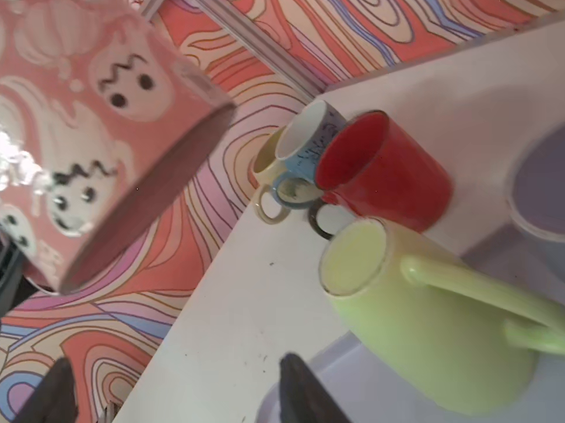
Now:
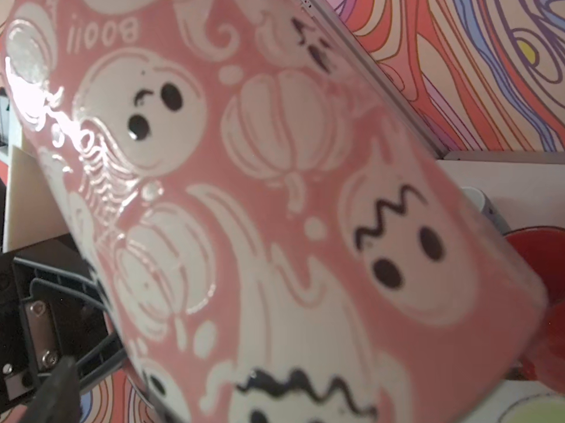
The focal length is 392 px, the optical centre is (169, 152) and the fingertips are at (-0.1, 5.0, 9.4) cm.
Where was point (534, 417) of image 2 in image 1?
[343, 240]
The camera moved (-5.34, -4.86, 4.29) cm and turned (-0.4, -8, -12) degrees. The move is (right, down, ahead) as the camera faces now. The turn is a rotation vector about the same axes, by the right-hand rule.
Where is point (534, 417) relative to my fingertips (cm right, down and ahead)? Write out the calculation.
In image 1: (343, 240)
Lens distortion: small
Without the rotation = (343, 240) rotated by (0.4, 8, 12) degrees = (388, 286)
Shift in x = 388 - 534 = -146 px
Pixels from centre = 388 - 169 = 219 px
Depth = (focal length * move right - pixels from centre * move ahead) / shift = (392 * (-5.34) - 219 * 4.29) / (-146) = (-2093.28 - 939.51) / (-146) = -3032.79 / (-146) = 20.8 cm
Right of the camera: about 19.5 cm
Down from the camera: about 13.2 cm
From the fingertips = (right, down, depth) - fingertips = (19.5, 13.2, 20.8) - (-0.1, 5.0, 9.4) = (19.6, 8.2, 11.4) cm
If I closed now, would that point be between the fingertips? no
